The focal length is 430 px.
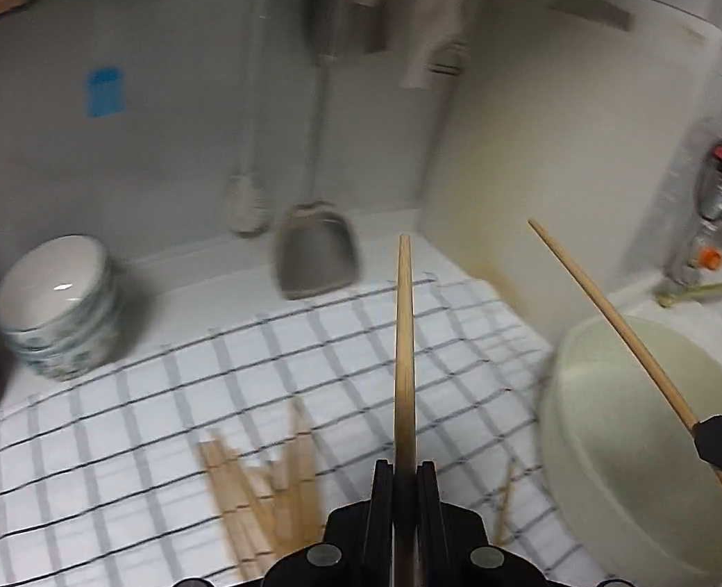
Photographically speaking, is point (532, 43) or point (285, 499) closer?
point (285, 499)

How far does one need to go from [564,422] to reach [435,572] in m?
0.245

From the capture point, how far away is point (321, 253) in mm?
431

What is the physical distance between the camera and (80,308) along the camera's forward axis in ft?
0.938

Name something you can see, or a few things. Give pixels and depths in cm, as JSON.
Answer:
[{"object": "checked cloth", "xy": [91, 499], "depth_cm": 24.9}, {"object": "spatula", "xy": [317, 249], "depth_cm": 42.8}, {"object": "large pale bowl", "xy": [646, 444], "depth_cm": 32.5}, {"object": "wooden chopstick", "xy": [404, 346], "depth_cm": 15.8}]

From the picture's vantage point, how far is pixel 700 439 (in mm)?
122

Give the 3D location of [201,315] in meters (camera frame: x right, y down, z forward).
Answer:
(-0.167, 0.019, 0.425)

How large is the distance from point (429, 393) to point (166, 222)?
0.319 metres

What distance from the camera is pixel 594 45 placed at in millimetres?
328

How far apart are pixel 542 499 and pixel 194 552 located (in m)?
0.276

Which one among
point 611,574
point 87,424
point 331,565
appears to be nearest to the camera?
point 331,565

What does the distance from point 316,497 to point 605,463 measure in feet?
0.822

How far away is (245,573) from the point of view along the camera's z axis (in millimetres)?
230

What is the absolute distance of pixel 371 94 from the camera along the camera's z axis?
1.456ft

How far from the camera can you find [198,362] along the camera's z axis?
0.352m

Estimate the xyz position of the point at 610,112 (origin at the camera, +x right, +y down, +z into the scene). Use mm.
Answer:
(232, -188, 337)

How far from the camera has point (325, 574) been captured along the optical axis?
0.066 m

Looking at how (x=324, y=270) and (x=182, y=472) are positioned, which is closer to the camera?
(x=182, y=472)
